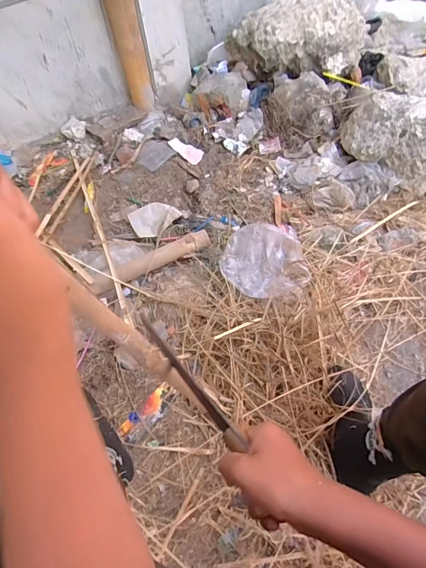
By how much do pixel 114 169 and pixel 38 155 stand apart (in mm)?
316

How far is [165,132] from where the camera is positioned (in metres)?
1.285

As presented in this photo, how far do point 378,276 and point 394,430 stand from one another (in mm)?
465

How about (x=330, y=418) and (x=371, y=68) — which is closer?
(x=330, y=418)

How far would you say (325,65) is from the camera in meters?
1.176

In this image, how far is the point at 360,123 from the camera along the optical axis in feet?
3.539

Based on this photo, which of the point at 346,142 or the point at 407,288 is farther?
the point at 346,142

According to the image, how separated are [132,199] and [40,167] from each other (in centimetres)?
37.9

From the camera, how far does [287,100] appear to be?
1.169 metres

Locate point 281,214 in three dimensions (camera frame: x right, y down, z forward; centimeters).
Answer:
(20.3, -20.5, 103.9)

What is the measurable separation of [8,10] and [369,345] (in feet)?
4.321

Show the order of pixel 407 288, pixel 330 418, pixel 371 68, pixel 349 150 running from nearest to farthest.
1. pixel 330 418
2. pixel 407 288
3. pixel 349 150
4. pixel 371 68

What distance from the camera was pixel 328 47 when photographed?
45.15 inches

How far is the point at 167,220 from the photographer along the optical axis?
101.7cm

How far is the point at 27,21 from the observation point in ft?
3.369

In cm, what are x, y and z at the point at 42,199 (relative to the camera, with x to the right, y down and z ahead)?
(-56.8, -28.1, 117.1)

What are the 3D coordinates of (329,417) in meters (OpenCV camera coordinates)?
(0.217, 0.250, 0.656)

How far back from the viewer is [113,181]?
117.2 cm

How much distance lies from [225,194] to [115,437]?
751mm

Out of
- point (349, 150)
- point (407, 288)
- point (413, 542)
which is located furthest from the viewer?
point (349, 150)

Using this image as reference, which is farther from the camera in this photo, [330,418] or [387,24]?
[387,24]

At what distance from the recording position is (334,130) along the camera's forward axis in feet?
3.829

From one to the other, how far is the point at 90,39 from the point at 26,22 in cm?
19.2
